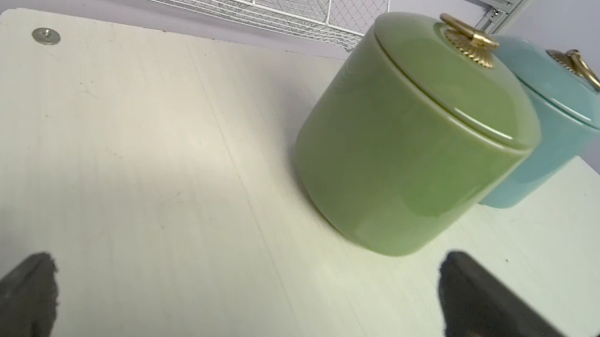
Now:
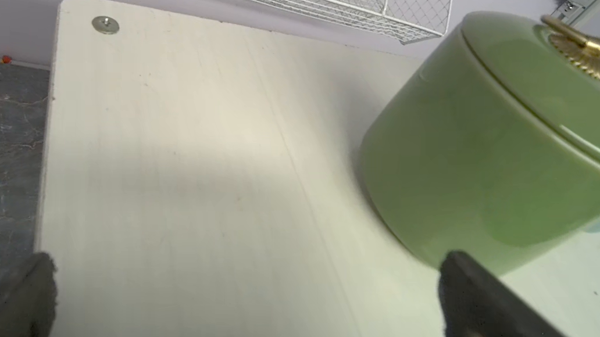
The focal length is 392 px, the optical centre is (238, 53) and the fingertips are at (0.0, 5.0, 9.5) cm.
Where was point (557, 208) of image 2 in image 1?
[457, 180]
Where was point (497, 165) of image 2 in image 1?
[407, 147]
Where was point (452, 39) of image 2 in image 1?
[367, 38]
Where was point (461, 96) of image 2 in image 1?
[376, 89]
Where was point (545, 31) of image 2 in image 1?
[443, 27]
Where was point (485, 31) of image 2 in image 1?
[393, 29]
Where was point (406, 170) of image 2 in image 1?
[334, 158]
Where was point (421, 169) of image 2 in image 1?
[346, 156]
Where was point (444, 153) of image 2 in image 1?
[364, 140]
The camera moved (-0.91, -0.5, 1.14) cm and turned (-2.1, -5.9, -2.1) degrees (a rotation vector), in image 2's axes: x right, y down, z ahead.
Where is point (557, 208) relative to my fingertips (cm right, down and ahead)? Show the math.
In image 1: (457, 180)
Lens distortion: small
Corrected for the turn = (457, 180) rotated by (2.1, 5.9, 2.1) degrees = (505, 181)
Disparity in x = 505 - 557 = -52 px
Pixels from centre = 505 - 238 = 267 px
Depth = (focal length * move right - pixels from centre * move ahead) / disparity = (392 * (-0.91) - 267 * 1.14) / (-52) = (-356.72 - 304.38) / (-52) = -661.1 / (-52) = 12.7 cm
Right of the camera ≈ 10.4 cm
Down from the camera ≈ 4.7 cm
Offset = (right, down, depth) - fingertips = (10.4, 4.7, 12.7) - (0.0, 5.0, 9.5) = (10.4, -0.3, 3.2) cm
If I closed now, would that point be between the fingertips? no
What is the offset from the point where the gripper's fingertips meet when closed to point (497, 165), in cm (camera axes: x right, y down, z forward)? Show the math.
In image 1: (407, 147)
Lens distortion: small
Corrected for the turn = (407, 147) rotated by (2.1, 5.9, 2.1) degrees = (452, 143)
Disparity in x = 452 - 497 = -45 px
Pixels from centre = 452 - 238 = 214 px
Depth = (focal length * move right - pixels from centre * move ahead) / disparity = (392 * (-0.91) - 214 * 1.14) / (-45) = (-356.72 - 243.96) / (-45) = -600.68 / (-45) = 13.3 cm
Right of the camera ≈ 8.7 cm
Down from the camera ≈ 3.6 cm
Offset = (right, down, depth) - fingertips = (8.7, 3.6, 13.3) - (0.0, 5.0, 9.5) = (8.7, -1.4, 3.8) cm
If I closed now, would that point be between the fingertips? no
